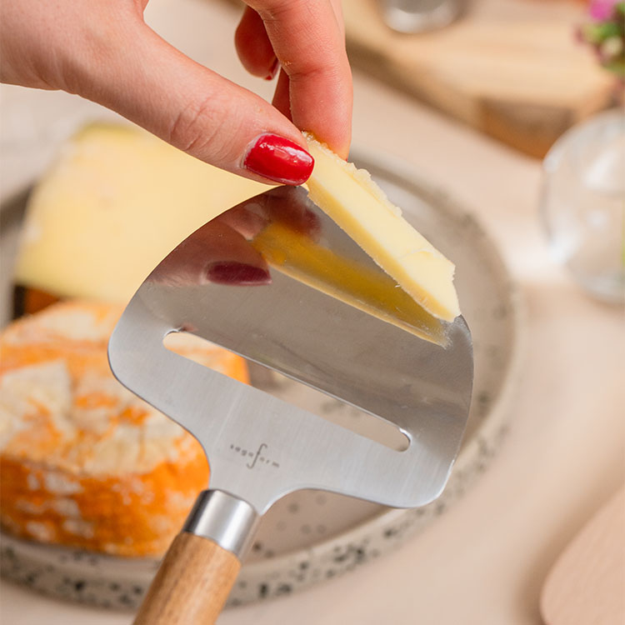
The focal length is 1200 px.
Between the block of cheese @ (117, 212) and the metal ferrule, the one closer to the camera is the metal ferrule.
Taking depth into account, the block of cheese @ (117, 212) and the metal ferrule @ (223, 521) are 19 centimetres apart.
